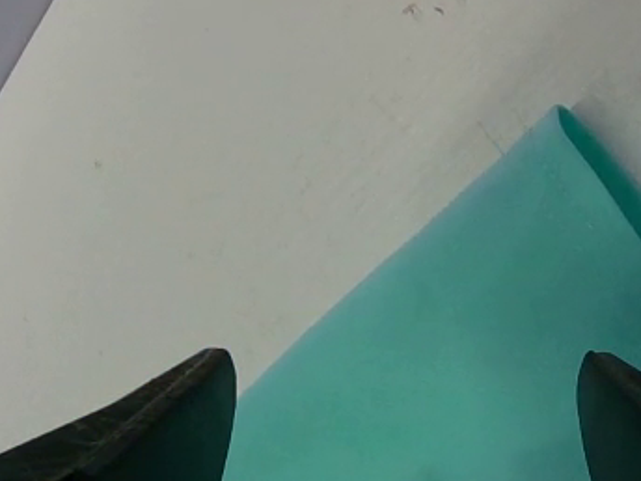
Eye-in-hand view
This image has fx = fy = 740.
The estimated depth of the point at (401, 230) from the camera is 24 centimeters.
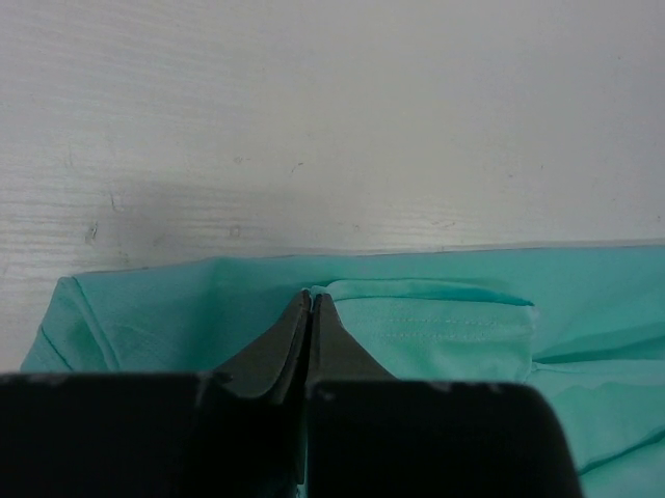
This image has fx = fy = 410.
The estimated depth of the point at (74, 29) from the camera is 14 centimeters.
